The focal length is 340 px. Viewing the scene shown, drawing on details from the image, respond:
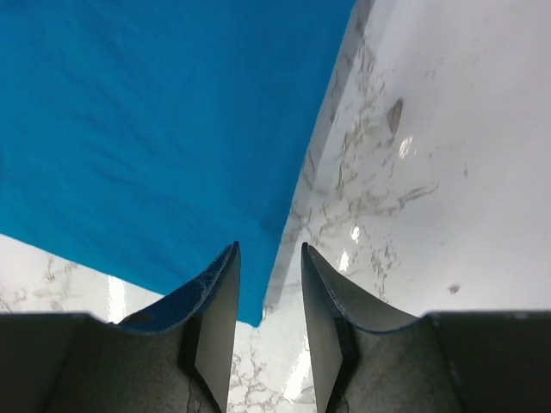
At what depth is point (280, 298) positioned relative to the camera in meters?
0.20

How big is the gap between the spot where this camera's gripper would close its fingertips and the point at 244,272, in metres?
0.05

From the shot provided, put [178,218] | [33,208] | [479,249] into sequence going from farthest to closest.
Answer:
[33,208]
[178,218]
[479,249]

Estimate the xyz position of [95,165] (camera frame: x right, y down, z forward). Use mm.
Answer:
(-100, -23, 187)

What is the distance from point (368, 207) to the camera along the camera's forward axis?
6.57 inches

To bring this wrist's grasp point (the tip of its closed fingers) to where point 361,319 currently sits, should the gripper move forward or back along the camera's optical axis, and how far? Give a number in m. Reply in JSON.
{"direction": "back", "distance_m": 0.076}

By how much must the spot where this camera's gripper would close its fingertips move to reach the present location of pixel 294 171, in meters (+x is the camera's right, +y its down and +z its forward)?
(0.012, -0.038, 0.019)

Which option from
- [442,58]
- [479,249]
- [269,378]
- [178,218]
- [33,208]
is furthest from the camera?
[269,378]

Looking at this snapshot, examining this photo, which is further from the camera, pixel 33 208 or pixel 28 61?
pixel 33 208

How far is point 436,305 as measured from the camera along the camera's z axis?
0.18 m

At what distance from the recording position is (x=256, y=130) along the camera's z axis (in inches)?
6.29

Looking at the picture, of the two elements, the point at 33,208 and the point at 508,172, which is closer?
the point at 508,172

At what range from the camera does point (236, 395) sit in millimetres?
254

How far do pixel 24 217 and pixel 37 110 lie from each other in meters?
0.08

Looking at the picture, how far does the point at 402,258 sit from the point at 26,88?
21.8 centimetres

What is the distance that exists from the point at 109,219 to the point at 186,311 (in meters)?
0.14

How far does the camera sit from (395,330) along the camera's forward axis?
0.04 metres

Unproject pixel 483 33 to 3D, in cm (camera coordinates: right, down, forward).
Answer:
(8.0, -6.6, 12.7)

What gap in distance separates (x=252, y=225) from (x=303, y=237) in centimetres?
2.8

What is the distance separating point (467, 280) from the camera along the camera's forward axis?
0.17m

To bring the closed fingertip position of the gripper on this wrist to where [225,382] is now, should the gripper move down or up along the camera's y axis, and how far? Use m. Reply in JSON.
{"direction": "down", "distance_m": 0.034}

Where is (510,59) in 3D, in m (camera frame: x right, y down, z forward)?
(0.091, -0.057, 0.128)

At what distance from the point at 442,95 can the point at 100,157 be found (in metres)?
0.17

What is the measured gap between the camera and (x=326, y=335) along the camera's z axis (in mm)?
82

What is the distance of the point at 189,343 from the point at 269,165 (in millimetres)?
114

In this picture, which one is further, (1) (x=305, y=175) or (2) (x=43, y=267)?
(2) (x=43, y=267)

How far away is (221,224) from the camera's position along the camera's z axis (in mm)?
186
